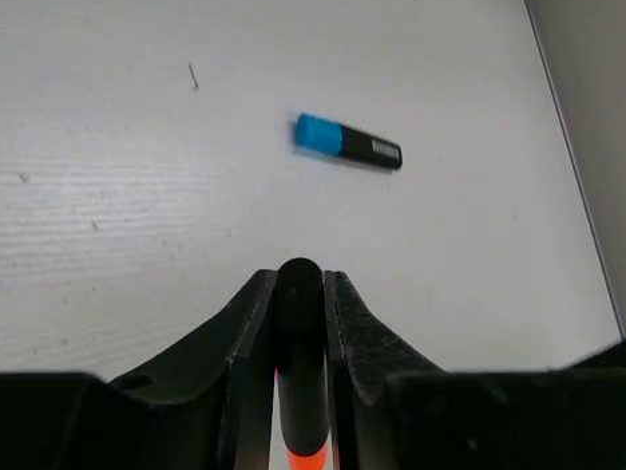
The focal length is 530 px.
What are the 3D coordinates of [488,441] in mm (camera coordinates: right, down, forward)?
(11, 13, 32)

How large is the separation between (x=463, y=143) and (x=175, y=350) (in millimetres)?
480

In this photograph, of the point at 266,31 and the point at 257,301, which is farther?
the point at 266,31

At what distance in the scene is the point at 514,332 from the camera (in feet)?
1.660

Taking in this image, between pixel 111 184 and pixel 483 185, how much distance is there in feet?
1.224

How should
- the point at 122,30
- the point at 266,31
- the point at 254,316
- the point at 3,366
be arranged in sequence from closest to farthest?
1. the point at 254,316
2. the point at 3,366
3. the point at 122,30
4. the point at 266,31

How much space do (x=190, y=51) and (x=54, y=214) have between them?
0.143 m

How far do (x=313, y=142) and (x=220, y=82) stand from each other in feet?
0.251

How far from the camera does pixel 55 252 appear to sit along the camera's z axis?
265 mm

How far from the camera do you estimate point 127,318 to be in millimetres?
280

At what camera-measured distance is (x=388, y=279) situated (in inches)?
16.23

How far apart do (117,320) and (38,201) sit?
0.238ft

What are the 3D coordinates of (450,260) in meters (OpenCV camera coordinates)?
(0.123, 0.023, 0.468)

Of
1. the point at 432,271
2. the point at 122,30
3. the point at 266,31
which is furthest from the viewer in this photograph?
the point at 432,271

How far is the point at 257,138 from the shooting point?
361mm

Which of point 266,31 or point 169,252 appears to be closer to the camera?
point 169,252

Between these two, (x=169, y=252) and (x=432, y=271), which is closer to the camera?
(x=169, y=252)

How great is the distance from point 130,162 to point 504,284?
1.230 ft

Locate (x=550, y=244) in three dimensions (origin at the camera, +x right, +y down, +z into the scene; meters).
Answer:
(0.272, 0.011, 0.593)

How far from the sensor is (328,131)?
0.380m

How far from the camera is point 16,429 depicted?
0.033 metres

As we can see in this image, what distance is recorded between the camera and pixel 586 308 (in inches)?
24.11

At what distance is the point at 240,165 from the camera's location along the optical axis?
347 mm
